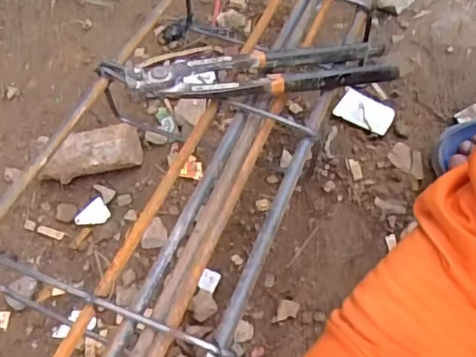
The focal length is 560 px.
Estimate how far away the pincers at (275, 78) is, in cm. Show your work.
Opposite edges: (124, 84), (389, 63)
Real size ~ 21.4 cm
Size in pixels = sqrt((389 - 124)**2 + (84 - 63)**2) = 266 px
Depth = focal length * real size / size in pixels = 560 * 21.4 / 266 = 45.1 cm
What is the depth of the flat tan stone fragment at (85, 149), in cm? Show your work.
Opposite edges: (39, 175), (142, 149)
Real size ~ 12.0 cm
Size in pixels = sqrt((142 - 39)**2 + (175 - 149)**2) = 106 px
Depth = focal length * real size / size in pixels = 560 * 12.0 / 106 = 63.4 cm
